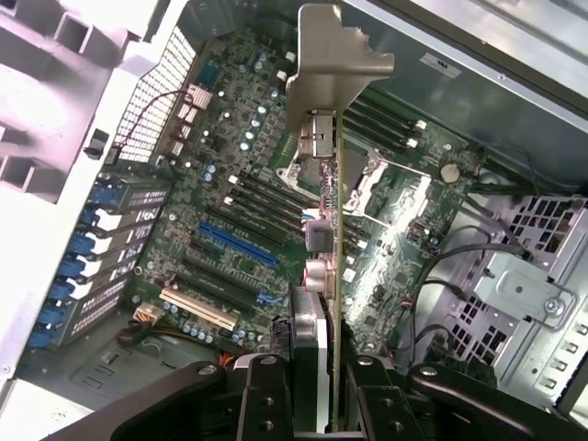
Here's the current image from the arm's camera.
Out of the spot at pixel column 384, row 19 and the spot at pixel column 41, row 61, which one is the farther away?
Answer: spot at pixel column 41, row 61
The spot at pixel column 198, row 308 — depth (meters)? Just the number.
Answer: 0.384
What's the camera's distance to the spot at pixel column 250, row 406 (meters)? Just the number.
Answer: 0.081
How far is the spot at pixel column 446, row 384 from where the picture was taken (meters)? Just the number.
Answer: 0.094
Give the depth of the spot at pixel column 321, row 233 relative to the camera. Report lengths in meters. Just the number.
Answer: 0.141
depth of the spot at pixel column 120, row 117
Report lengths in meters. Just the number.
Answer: 0.228
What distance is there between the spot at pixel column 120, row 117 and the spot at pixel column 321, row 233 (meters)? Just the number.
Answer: 0.165
